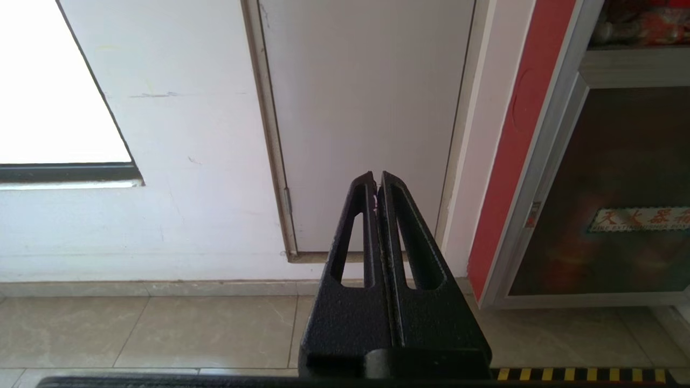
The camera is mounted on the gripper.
Question: the depth at the spot at pixel (149, 227)? Use a full sentence.
Answer: From the lens, the spot at pixel (149, 227) is about 47.1 in away.

Question: From this vantage point, how far off is the spot at pixel (321, 102)? Use a full sentence.
Answer: Relative to the camera, the spot at pixel (321, 102) sits at a depth of 37.1 in.

Question: What's the extra depth of the spot at pixel (155, 366) beyond the spot at pixel (522, 181)? Use a full sentence.
Answer: From the camera, the spot at pixel (155, 366) is more distant than the spot at pixel (522, 181) by 13.5 in.

Question: What is the distance between the camera and the spot at pixel (266, 64)? Use a full sentence.
Answer: From the lens, the spot at pixel (266, 64) is about 34.8 in away.

